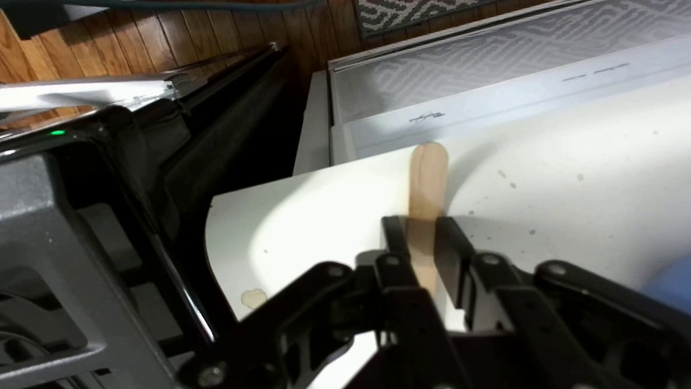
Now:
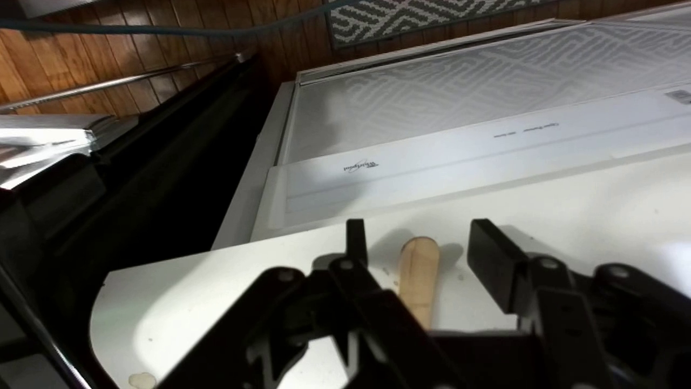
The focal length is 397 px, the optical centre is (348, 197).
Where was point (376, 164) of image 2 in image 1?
[442, 114]
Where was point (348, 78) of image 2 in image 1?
[383, 60]
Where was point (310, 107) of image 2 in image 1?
[350, 86]
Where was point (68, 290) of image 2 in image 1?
[177, 214]
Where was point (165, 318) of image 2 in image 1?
[279, 230]
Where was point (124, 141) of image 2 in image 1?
[199, 96]
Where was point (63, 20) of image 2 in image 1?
[101, 24]
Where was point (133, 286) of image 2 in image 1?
[243, 203]
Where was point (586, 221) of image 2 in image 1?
out of view
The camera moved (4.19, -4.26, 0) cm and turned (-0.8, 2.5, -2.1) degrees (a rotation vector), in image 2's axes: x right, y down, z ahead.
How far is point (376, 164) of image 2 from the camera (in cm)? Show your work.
Match in image 1: (442, 114)
Lens distortion: small
With the camera's turn undone = (442, 114) rotated by (0.8, -2.5, 2.1) degrees = (427, 112)
Parallax in y = 112 - 164 = -52 px
Pixels from centre = 112 - 197 = -85 px
Depth = (focal length · move down - pixels from centre · move ahead) / parallax = (397 · (-4.26) - (-85) · 0) / (-52) = (-1691.22 - 0) / (-52) = -1691.22 / (-52) = 32.5 cm
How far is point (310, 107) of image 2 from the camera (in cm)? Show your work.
Match in image 1: (350, 86)
Lens distortion: small
With the camera's turn undone = (350, 86) rotated by (0.8, -2.5, 2.1) degrees = (337, 80)
Parallax in x = 337 - 310 = 27 px
Pixels from centre = 337 - 348 = -11 px
Depth = (focal length · move right - pixels from centre · move ahead) / parallax = (397 · 4.19 - (-11) · 0) / 27 = (1663.43 - 0) / 27 = 1663.43 / 27 = 61.6 cm
